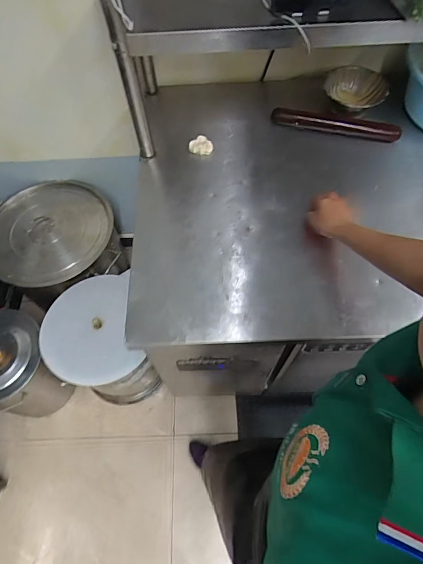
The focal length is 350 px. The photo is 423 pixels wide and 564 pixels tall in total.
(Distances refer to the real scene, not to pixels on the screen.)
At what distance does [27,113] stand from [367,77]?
1.161 metres

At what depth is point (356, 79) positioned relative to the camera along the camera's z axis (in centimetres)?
95.6

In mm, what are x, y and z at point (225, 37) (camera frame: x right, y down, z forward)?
(27, -457, 662)

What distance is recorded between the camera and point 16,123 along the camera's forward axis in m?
1.352

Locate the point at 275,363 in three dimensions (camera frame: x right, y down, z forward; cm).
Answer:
(16.1, 20.4, 88.7)

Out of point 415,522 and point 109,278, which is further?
point 109,278

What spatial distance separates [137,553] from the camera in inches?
48.67

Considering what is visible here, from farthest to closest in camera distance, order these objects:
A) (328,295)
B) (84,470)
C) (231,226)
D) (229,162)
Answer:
(84,470) > (229,162) > (231,226) > (328,295)

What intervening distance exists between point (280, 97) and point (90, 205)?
797mm

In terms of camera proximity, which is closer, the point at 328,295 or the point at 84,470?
the point at 328,295

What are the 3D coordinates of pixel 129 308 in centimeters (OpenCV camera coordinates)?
(-16.8, 5.4, 72.9)

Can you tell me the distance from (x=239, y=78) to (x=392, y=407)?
107.8 cm

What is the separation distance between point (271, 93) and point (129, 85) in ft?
1.396

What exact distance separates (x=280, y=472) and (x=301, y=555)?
84mm

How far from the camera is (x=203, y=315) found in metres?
0.713

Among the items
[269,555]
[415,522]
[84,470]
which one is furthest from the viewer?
[84,470]

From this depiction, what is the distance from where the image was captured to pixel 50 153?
150.5 cm

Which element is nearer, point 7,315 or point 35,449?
point 7,315

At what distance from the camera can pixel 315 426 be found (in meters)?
0.271

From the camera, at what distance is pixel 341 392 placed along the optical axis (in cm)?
29.8

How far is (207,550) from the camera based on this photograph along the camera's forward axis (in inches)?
48.62

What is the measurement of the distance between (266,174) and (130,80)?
0.371 meters

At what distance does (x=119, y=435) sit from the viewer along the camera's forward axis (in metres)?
1.413
